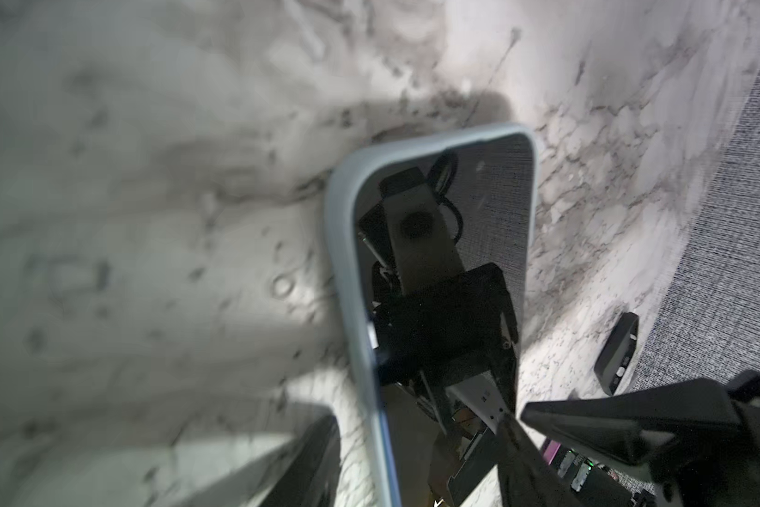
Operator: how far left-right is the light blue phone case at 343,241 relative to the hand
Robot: Left by 15 millimeters.
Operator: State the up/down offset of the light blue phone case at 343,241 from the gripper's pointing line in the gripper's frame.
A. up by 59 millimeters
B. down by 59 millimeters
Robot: A. up by 59 millimeters
